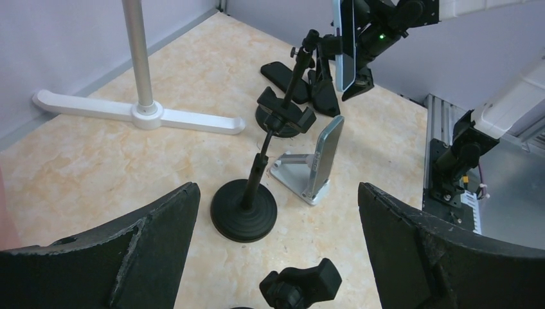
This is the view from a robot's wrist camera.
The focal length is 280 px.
Query: Along the camera's axes (x right, y down, z forward), how many centimeters is the phone from the gripper's fingertips in x, in y, and in z? Make each value positive if it lies on that axis's positive side of the fingertips.
Result: (10.9, -20.2, 28.9)
